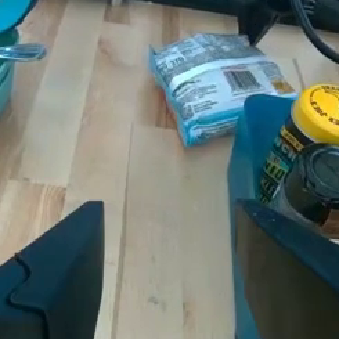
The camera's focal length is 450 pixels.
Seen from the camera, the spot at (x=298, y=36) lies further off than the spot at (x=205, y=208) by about 0.195 metres.
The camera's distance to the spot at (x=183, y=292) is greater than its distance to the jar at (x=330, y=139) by 0.040 metres.
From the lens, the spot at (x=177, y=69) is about 0.402 metres away.
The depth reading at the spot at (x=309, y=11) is 0.416 metres.
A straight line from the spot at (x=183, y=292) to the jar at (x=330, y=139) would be 0.134 metres long.
